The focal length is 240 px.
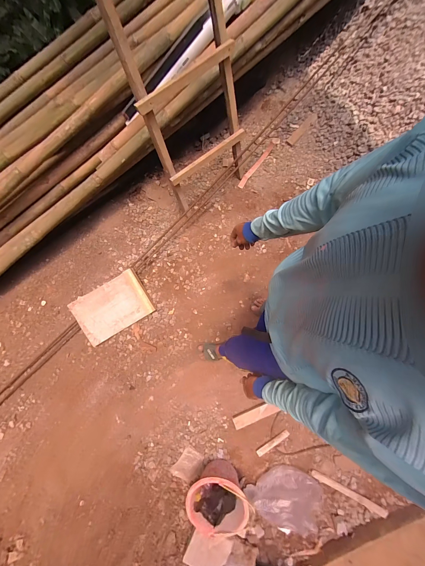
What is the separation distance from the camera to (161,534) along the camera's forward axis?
54.10 inches

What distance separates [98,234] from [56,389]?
3.385ft

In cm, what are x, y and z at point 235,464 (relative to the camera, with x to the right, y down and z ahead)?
(13.0, 103.0, 134.7)

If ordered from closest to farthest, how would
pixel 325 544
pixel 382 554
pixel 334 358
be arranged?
pixel 334 358, pixel 382 554, pixel 325 544

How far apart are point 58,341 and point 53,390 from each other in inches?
11.98

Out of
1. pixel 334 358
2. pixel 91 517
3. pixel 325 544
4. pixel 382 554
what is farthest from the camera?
pixel 91 517

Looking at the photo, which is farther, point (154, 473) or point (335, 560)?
point (154, 473)

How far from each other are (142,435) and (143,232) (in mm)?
1262

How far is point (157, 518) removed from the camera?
1.377m

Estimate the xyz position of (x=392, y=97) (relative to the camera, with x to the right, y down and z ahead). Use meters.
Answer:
(0.952, -0.982, 1.257)

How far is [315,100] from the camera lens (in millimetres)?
1360

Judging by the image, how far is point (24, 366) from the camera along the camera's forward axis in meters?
1.537

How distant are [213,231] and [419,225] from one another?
135.9cm

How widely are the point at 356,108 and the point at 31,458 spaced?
2818 mm

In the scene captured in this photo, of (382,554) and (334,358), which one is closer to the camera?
(334,358)

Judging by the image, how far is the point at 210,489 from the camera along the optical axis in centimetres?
117.9

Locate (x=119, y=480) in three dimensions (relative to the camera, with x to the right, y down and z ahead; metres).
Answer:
(-0.543, 1.159, 1.392)

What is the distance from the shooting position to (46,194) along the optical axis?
1.424 m

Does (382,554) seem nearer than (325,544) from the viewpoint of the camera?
Yes

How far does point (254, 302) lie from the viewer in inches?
56.12

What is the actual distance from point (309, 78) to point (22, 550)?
122.46 inches

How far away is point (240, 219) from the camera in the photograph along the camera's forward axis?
150.8 cm

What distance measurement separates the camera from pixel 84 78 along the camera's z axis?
1.063m
